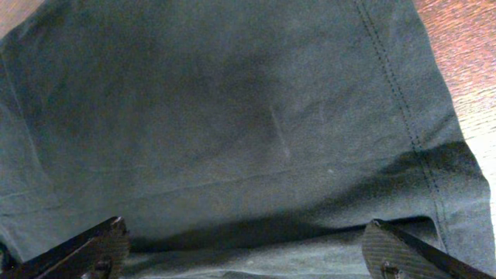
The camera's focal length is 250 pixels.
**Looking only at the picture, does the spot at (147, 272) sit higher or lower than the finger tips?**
Lower.

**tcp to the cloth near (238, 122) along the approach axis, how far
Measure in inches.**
3.9 inches.

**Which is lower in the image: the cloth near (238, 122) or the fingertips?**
The fingertips.

